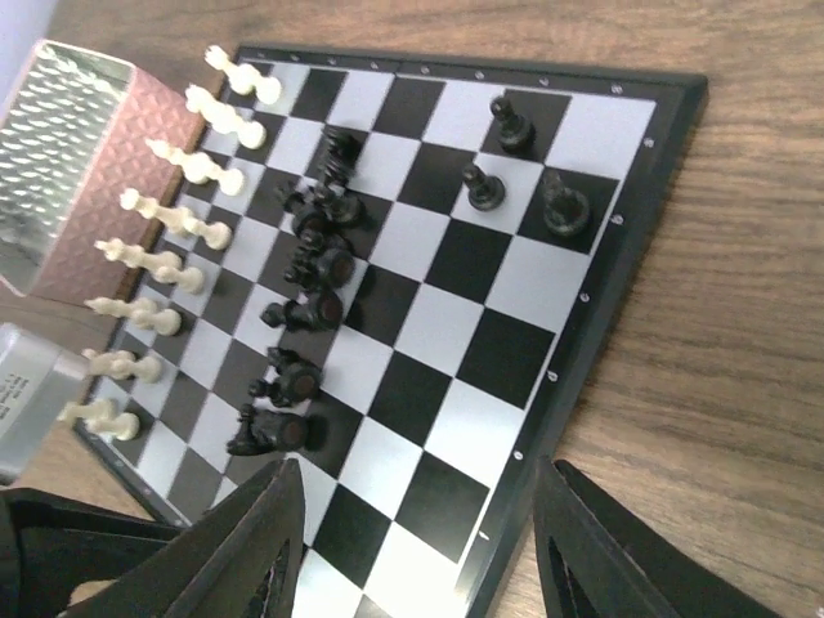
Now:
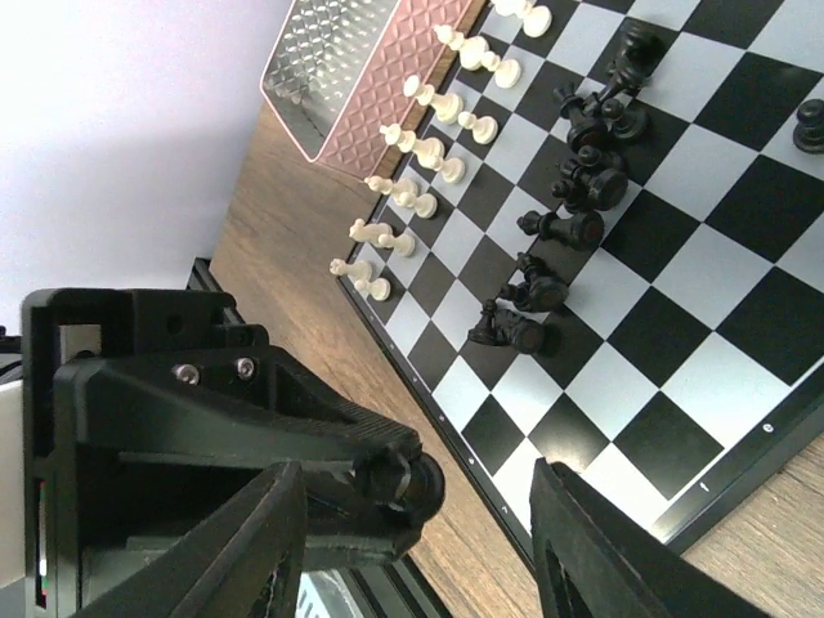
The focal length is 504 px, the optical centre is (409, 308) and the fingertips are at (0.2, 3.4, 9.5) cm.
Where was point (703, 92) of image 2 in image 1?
[398, 175]
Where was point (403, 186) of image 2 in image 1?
[139, 305]
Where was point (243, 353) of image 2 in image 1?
out of view
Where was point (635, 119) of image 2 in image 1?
[348, 203]
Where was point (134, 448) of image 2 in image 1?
out of view
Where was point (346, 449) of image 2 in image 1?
out of view
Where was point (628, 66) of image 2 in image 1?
[333, 160]
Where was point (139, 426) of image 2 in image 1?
out of view
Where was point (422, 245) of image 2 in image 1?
[170, 365]
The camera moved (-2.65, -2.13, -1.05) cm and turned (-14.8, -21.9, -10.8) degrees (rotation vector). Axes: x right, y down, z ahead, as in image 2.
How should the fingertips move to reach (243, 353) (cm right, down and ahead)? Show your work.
In image 1: out of view, so can't triangulate
Depth: about 15.8 cm
Right of the camera = (x - centre x) * depth / focal length = (243 - 409) * 15.8 / 504 = -5.2 cm
Down from the camera = (y - centre y) * depth / focal length = (353 - 308) * 15.8 / 504 = 1.4 cm
Offset = (right, down, depth) - fingertips = (-5.2, 1.4, 15.8) - (0.2, 3.4, 9.5) = (-5.4, -2.0, 6.3) cm
Would the fingertips close on that exact spot? no
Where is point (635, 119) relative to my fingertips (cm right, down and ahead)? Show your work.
In image 1: (348, 203)
Lens distortion: small
Corrected for the turn = (348, 203) rotated by (14.8, 21.9, 10.8) degrees = (586, 57)
Parallax in y = 57 - 119 = -62 px
Pixels from centre = 57 - 308 = -251 px
Depth = (focal length * move down - pixels from centre * move ahead) / parallax = (504 * (-2.13) - (-251) * (-1.05)) / (-62) = (-1073.52 - 263.55) / (-62) = -1337.07 / (-62) = 21.6 cm
Right of the camera: about 9.7 cm
Down from the camera: about -8.2 cm
Offset = (right, down, depth) - fingertips = (9.7, -8.2, 21.6) - (0.2, 3.4, 9.5) = (9.5, -11.6, 12.1) cm
Would the fingertips close on that exact spot? no
